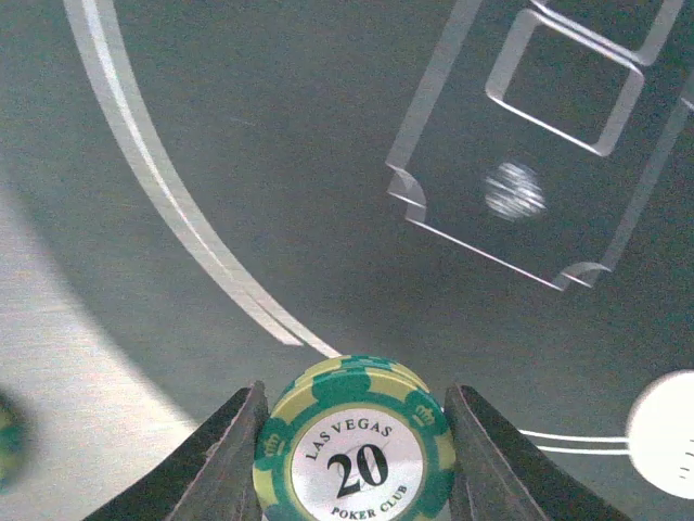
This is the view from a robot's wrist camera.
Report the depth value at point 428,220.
Roughly 14.8 cm from the viewpoint.

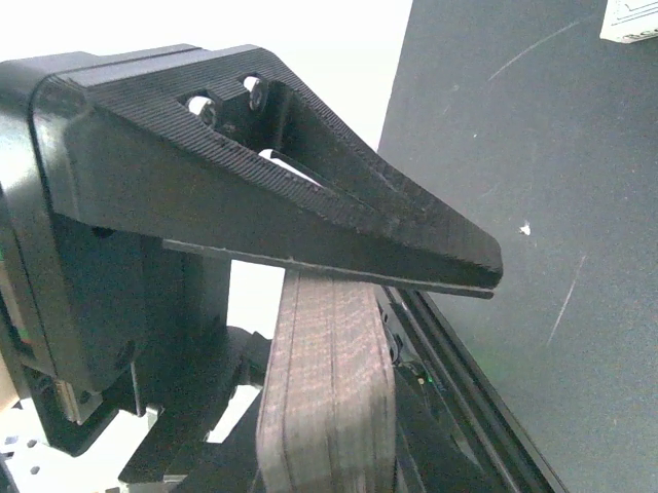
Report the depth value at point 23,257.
Roughly 7.4 cm from the viewpoint.

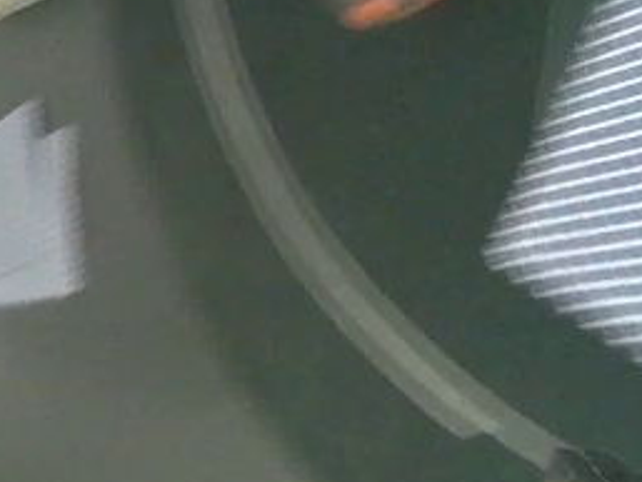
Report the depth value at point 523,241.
Roughly 22.3 cm from the viewpoint.

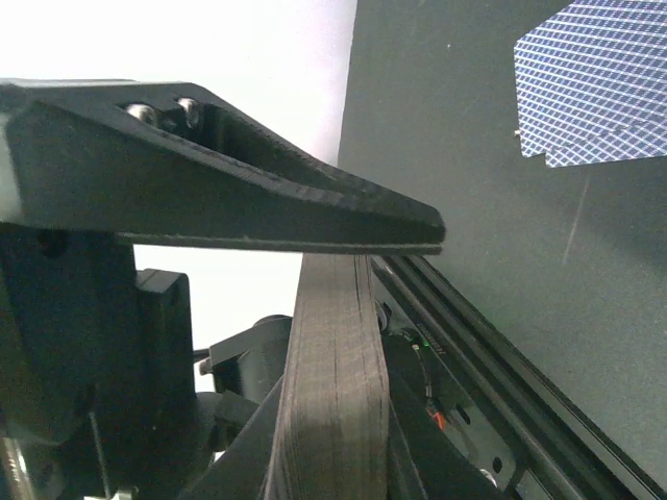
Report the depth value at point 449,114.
Roughly 27.0 cm from the viewpoint.

